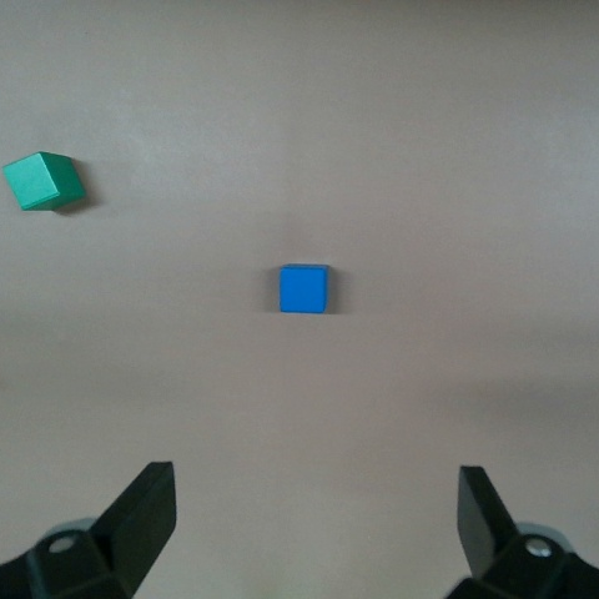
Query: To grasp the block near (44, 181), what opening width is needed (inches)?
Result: 2.6 in
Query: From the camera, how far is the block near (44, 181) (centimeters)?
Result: 50.9 cm
